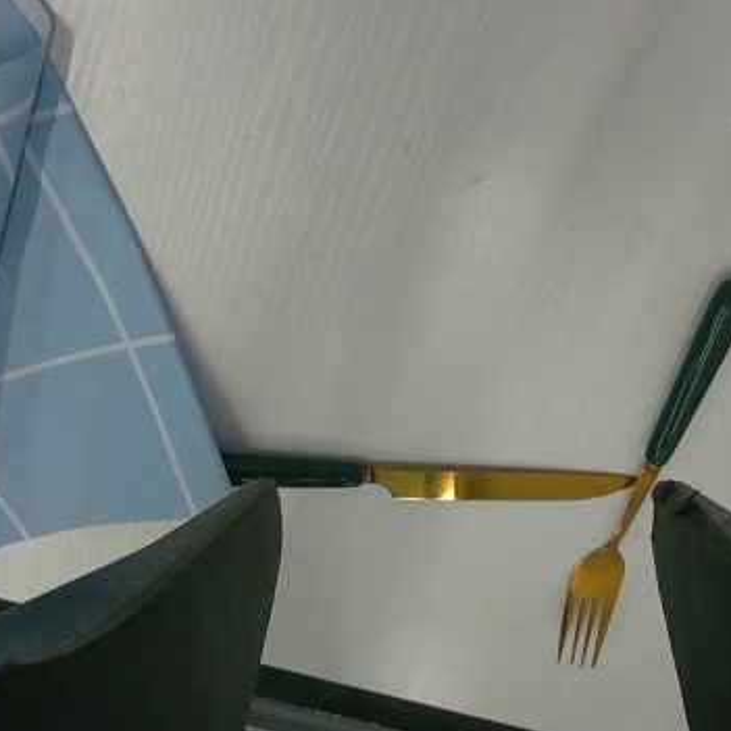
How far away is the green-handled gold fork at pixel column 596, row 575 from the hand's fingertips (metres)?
0.24 m
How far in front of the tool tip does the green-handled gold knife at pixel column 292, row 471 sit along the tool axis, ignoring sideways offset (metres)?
0.10 m
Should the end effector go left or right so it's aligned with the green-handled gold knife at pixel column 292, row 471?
left
